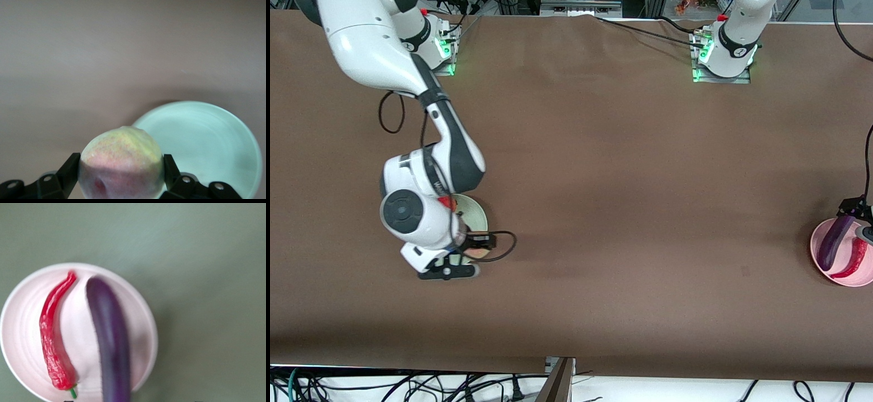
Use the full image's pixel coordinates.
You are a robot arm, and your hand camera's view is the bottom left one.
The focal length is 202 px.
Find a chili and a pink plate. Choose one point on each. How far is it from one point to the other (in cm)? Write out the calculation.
Chili: pixel (52, 338), depth ≈ 25.9 cm
Pink plate: pixel (19, 312), depth ≈ 26.1 cm
Offset across the image ≈ 5.6 cm
Depth offset = 26.1 - 25.9 = 0.2 cm
Distance = √(offset across the image² + depth offset²) = √(5.6² + 0.2²) = 5.6 cm
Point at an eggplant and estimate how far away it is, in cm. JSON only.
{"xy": [111, 354], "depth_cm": 23.9}
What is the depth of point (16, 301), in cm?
25.2
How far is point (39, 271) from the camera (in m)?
0.237
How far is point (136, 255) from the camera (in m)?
0.256
